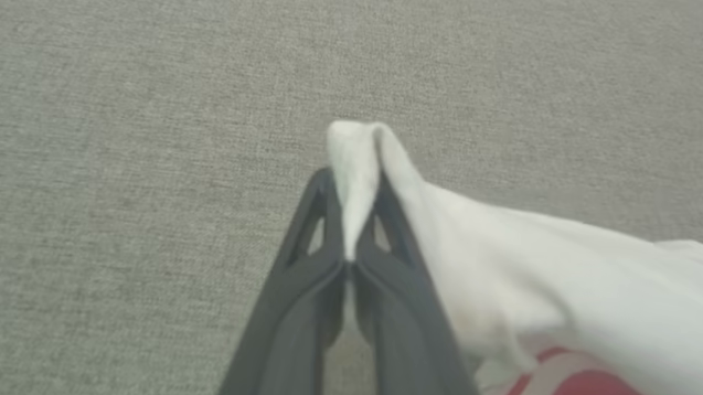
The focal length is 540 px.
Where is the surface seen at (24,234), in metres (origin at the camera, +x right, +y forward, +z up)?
(-0.094, 0.158, -0.011)

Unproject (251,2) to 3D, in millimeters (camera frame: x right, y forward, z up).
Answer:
(-48, 249, 93)

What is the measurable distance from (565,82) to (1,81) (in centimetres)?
23.3

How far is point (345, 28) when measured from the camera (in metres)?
0.247

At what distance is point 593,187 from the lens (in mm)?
203

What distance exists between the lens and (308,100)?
0.209m

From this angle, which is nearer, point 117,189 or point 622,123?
point 117,189

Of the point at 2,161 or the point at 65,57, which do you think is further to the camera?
the point at 65,57

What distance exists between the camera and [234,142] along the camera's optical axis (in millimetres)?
190

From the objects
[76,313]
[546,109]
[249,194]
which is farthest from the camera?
[546,109]

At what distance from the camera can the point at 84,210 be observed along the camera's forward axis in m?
0.165

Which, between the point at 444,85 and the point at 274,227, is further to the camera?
the point at 444,85

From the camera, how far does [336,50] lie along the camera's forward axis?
9.19 inches

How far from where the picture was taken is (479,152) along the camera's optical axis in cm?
20.5

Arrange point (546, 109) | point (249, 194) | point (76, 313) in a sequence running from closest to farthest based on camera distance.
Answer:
1. point (76, 313)
2. point (249, 194)
3. point (546, 109)

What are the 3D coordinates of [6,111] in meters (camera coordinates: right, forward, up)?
(-0.119, 0.184, 0.029)

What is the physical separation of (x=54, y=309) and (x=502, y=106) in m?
0.176

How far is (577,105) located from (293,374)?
0.210 metres

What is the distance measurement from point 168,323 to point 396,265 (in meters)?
0.095

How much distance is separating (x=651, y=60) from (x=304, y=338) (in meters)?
0.276

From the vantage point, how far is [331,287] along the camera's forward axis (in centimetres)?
7.7

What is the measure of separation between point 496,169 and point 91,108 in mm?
148

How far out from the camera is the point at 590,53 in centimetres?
26.7
